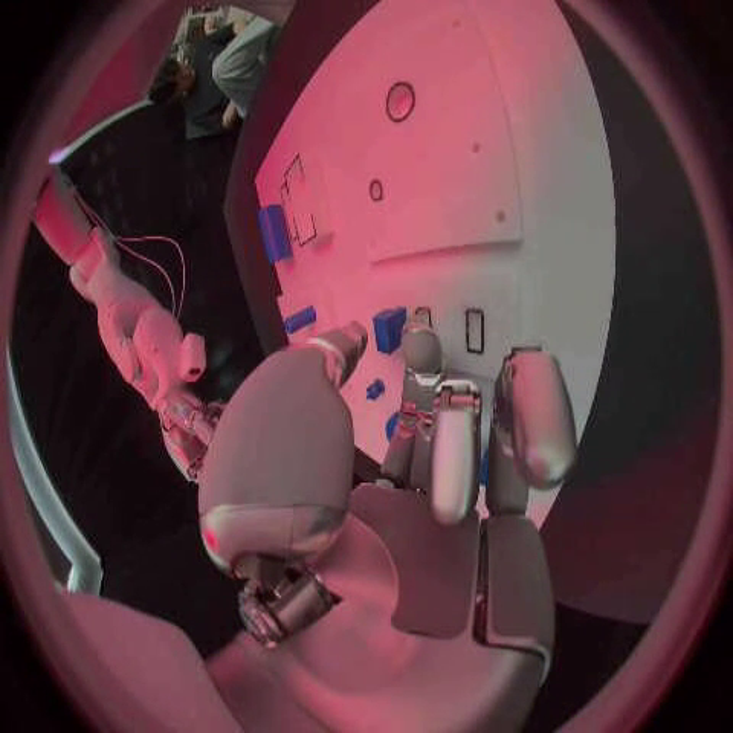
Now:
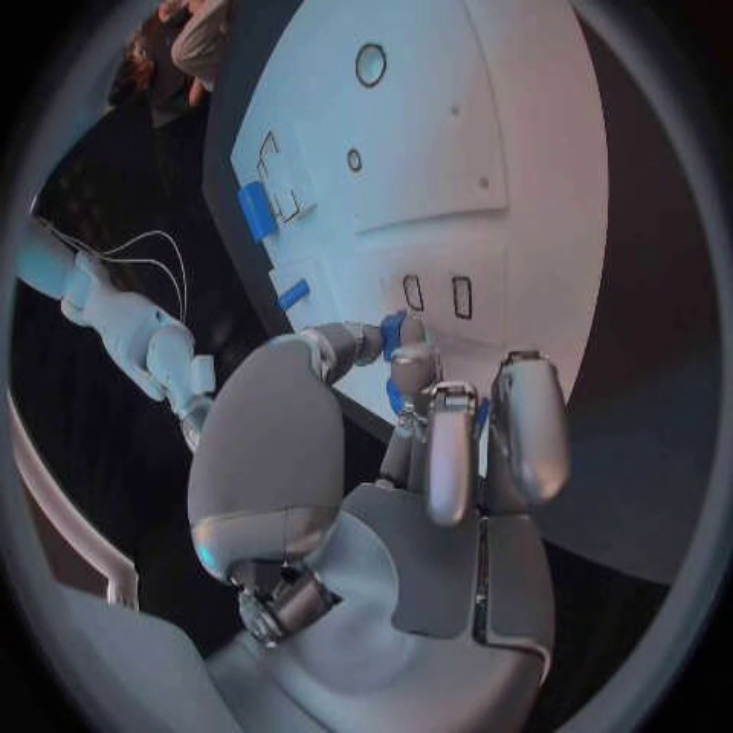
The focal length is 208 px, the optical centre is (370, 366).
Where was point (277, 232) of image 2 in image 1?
[291, 257]
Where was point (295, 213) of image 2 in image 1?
[312, 237]
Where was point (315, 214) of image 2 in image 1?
[331, 241]
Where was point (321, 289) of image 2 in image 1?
[328, 317]
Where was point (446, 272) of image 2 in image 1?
[459, 304]
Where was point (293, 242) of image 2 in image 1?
[306, 268]
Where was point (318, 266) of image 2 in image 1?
[328, 295]
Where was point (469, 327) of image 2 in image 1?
[480, 362]
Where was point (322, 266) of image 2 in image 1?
[333, 295]
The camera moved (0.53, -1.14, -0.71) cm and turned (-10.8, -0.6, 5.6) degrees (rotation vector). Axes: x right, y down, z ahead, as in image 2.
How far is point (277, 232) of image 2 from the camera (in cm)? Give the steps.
Match in image 1: (291, 257)
Lens distortion: too large to triangulate
Estimated depth: about 24.4 cm
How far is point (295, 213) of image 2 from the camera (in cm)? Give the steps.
Match in image 1: (312, 237)
Lens distortion: too large to triangulate
Estimated depth: about 16.2 cm
